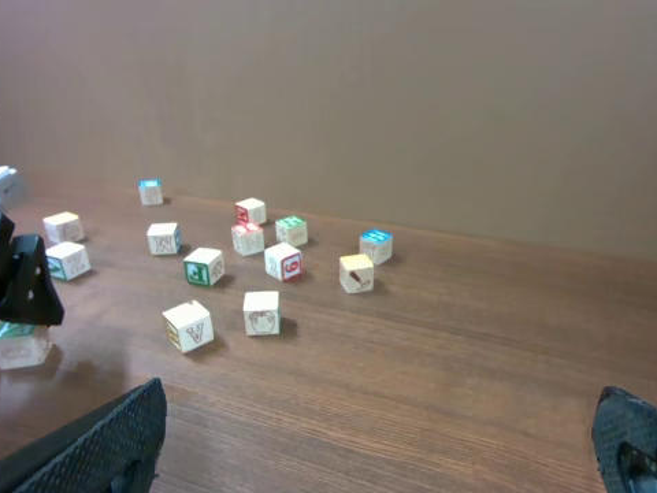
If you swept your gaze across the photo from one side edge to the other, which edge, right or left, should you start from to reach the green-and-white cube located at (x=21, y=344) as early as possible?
left
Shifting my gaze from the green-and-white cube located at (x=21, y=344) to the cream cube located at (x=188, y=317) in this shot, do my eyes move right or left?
right
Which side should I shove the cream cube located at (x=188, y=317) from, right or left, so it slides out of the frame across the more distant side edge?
left
